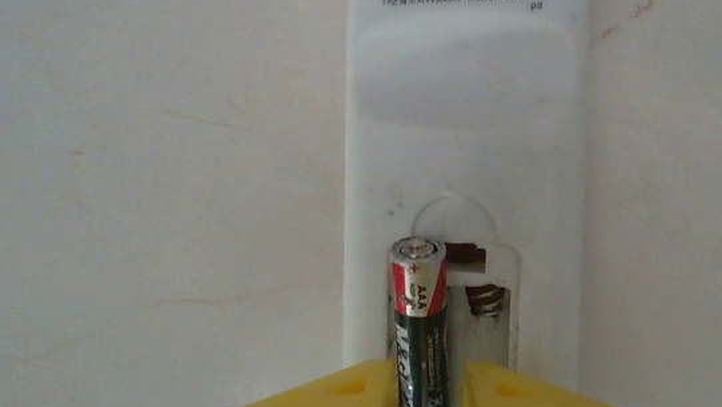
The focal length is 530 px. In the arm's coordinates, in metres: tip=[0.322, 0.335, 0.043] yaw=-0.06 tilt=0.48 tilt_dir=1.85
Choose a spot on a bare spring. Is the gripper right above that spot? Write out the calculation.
Bare spring: pixel (489, 303)
Where the gripper would land: (432, 382)
Gap right in the picture ≈ 0.010 m
Gap up in the picture ≈ 0.013 m
Picture right, in the arm's axes = (cos(yaw), sin(yaw)) = (cos(-0.06), sin(-0.06)) = (0.998, -0.060)
Picture up, in the arm's axes = (-sin(yaw), cos(yaw)) = (0.060, 0.998)
Move = gap right × picture right + gap up × picture up = 0.010 × (0.998, -0.060) + 0.013 × (0.060, 0.998) = (0.011, 0.012) m
Goal = tip + move = (0.322, 0.335) + (0.011, 0.012) = (0.333, 0.347) m
Length of the move = √(0.011² + 0.012²) = 0.016 m
Lined up (within 0.02 m)? 0.016 < 0.02, so yes
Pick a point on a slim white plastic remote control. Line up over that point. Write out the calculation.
Slim white plastic remote control: pixel (466, 94)
Where the gripper would land: (432, 382)
Gap right in the picture ≈ 0.006 m
Gap up in the picture ≈ 0.052 m
Picture right, in the arm's axes = (cos(yaw), sin(yaw)) = (cos(-0.06), sin(-0.06)) = (0.998, -0.060)
Picture up, in the arm's axes = (-sin(yaw), cos(yaw)) = (0.060, 0.998)
Move = gap right × picture right + gap up × picture up = 0.006 × (0.998, -0.060) + 0.052 × (0.060, 0.998) = (0.009, 0.052) m
Goal = tip + move = (0.322, 0.335) + (0.009, 0.052) = (0.331, 0.387) m
Length of the move = √(0.009² + 0.052²) = 0.053 m
Lined up before moving (within 0.02 m)? 0.053 ≥ 0.02, so no
